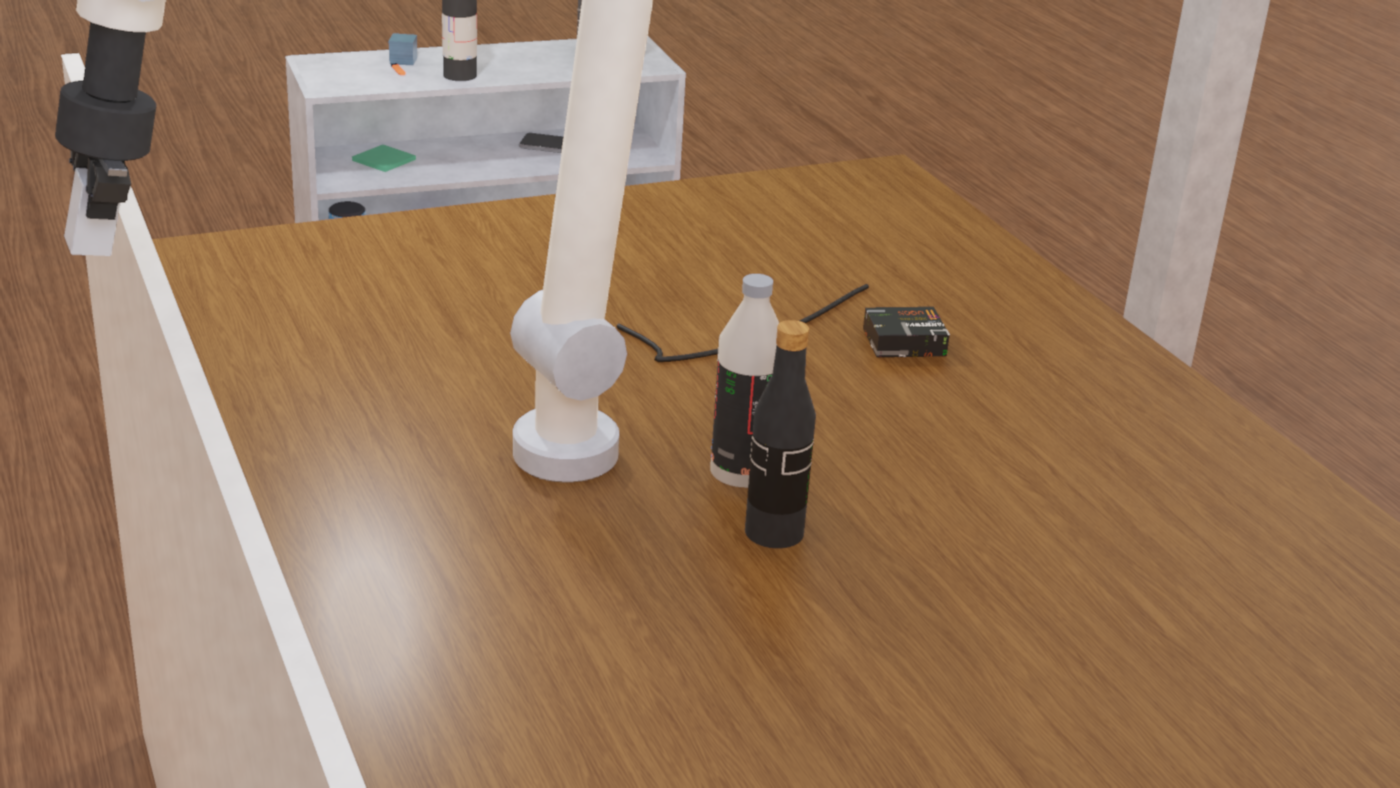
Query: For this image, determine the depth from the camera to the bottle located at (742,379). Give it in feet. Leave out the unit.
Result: 6.0
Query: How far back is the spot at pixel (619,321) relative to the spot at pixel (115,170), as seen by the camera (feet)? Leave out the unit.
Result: 2.5
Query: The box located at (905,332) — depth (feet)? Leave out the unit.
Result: 7.0
